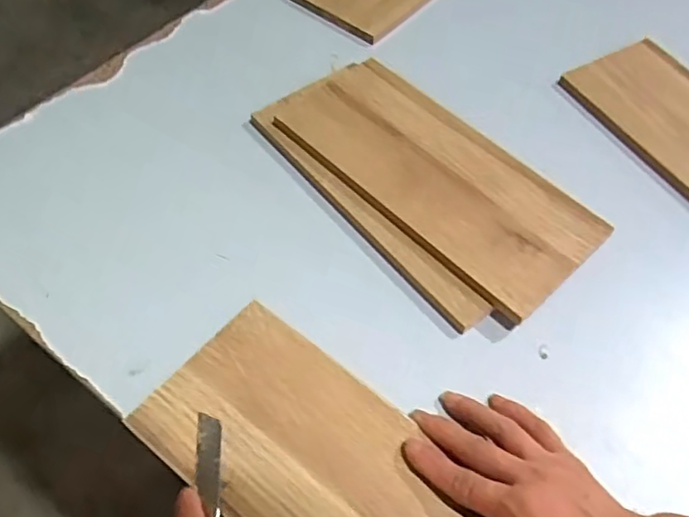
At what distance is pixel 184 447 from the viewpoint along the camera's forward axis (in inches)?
17.30

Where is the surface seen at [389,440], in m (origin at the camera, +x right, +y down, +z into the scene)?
(0.032, 0.126, 0.441)

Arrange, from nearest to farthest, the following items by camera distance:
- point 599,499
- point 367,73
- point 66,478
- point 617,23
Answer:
point 599,499 < point 367,73 < point 617,23 < point 66,478

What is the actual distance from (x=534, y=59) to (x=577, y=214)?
2.698 ft

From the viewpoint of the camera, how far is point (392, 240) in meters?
0.537

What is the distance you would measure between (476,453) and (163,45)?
21.61 inches

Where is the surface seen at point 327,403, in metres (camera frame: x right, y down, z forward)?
(-0.012, 0.104, 0.456)

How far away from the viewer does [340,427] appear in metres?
0.445

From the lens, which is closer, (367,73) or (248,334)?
(248,334)

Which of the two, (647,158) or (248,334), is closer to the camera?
(248,334)

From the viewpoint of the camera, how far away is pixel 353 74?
2.103 feet

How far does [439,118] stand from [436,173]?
0.224 ft

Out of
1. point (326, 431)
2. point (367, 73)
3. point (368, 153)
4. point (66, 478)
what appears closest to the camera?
point (326, 431)

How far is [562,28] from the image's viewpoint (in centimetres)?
118.8

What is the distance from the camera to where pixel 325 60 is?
0.720 metres

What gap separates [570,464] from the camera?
41.2cm

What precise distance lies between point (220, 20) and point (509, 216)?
41.9 cm

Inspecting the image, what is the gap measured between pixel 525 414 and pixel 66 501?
1.150 m

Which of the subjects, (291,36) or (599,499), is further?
(291,36)

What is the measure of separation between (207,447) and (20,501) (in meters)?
1.086

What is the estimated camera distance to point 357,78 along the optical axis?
2.095ft

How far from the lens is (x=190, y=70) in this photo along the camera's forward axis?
2.351 feet

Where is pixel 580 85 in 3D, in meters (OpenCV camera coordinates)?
(0.248, -0.181, 0.656)
